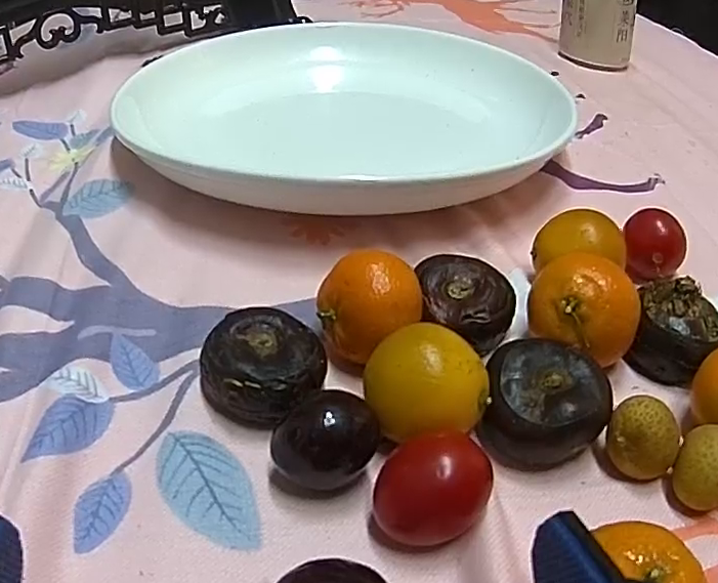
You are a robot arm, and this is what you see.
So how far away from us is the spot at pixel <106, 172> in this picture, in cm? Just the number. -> 30.6
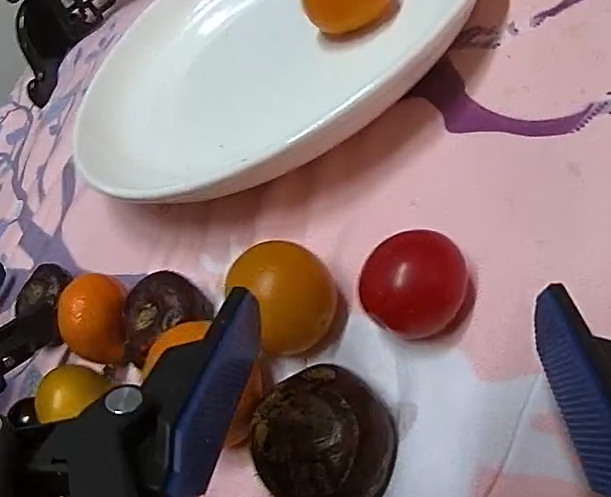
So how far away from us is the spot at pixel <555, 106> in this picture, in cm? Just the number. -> 16.6
